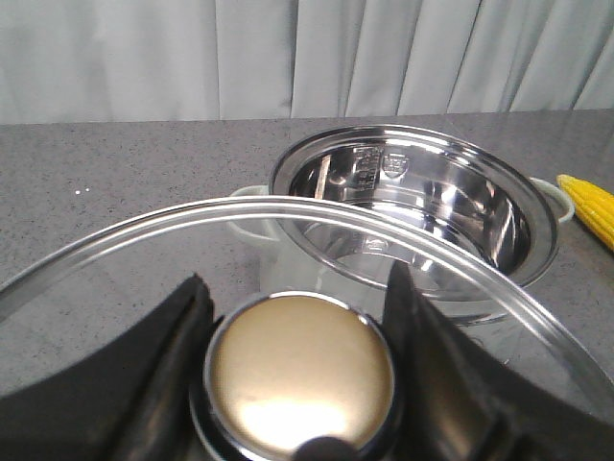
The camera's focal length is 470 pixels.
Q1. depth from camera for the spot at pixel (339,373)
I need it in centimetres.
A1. Estimated at 9.4 cm.

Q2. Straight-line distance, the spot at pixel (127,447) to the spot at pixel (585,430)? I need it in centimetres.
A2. They're about 6.5 cm apart.

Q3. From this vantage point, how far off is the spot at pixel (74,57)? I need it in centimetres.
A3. Close to 64.6 cm.

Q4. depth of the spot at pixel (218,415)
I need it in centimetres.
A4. I'd say 8.6 cm.

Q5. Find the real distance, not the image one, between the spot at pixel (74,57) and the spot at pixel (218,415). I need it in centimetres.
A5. ~68.1 cm

